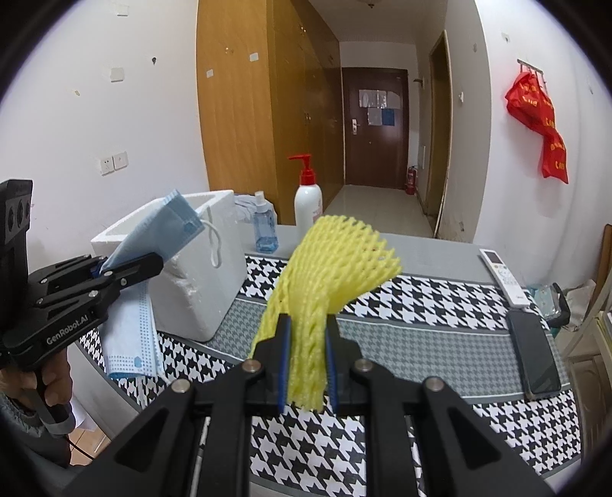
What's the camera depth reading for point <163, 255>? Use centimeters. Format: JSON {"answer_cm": 16.3}
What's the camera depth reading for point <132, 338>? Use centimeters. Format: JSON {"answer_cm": 12.1}
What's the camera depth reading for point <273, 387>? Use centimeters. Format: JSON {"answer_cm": 7.1}
